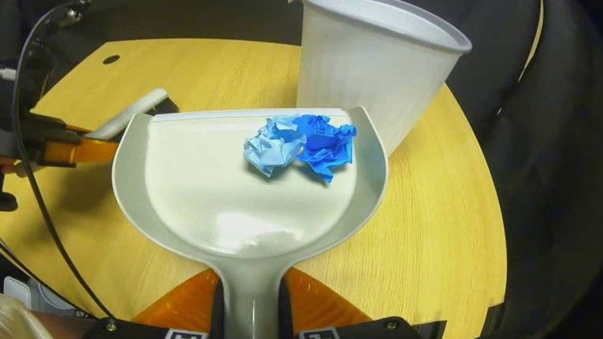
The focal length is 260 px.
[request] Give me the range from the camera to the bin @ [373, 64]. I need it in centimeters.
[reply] The camera is 23.8 cm from the bin @ [373, 64].
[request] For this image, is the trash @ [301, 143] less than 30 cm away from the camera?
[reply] yes
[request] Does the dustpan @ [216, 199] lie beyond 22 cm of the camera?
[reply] no
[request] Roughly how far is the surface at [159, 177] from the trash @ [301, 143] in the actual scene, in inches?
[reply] The distance is about 4.1 in.
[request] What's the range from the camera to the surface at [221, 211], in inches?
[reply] Roughly 6.4 in.
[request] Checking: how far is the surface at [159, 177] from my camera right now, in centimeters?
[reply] It's about 16.3 cm away.
